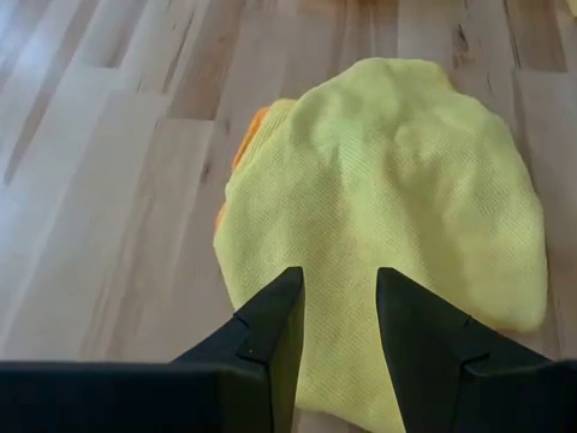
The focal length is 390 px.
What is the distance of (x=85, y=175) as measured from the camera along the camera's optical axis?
0.285m

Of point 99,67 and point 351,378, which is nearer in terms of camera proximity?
point 351,378

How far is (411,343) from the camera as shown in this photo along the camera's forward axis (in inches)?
3.03

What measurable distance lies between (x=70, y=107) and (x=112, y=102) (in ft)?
0.108

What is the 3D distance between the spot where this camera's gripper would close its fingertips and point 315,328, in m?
0.091

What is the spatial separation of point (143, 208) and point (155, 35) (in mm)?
165

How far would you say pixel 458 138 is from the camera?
211mm

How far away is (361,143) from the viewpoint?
20.7cm

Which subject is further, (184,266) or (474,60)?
(474,60)

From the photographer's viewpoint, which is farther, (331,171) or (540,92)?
(540,92)

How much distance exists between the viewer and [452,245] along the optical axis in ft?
0.641

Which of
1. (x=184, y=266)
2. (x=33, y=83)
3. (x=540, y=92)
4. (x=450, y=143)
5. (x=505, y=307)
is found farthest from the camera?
(x=33, y=83)

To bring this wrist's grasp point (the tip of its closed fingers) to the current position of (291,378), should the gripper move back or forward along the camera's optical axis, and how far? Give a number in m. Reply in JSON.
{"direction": "back", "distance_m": 0.029}

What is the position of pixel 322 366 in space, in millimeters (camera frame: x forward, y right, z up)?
(186, 17, -72)

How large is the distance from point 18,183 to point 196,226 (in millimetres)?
137

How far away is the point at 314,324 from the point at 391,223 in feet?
0.206

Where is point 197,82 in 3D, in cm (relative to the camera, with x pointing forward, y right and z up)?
(31.4, -7.2, 10.6)

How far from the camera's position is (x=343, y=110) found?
0.228 m

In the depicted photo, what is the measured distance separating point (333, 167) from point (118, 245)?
0.151 metres

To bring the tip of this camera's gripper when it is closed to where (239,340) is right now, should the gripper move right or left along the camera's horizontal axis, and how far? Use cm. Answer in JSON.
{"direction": "left", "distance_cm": 2.4}

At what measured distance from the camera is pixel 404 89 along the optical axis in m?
0.245

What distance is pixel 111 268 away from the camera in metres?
0.254

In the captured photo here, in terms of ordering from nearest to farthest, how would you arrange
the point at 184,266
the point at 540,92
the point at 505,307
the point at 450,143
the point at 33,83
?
1. the point at 505,307
2. the point at 450,143
3. the point at 184,266
4. the point at 540,92
5. the point at 33,83

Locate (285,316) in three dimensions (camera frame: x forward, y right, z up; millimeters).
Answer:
(73, 0, -19)

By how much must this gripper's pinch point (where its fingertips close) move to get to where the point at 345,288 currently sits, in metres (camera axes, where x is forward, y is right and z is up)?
(0.091, 0.014, -0.017)

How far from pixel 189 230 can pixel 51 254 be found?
0.091m

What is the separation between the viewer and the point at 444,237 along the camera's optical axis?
196 millimetres
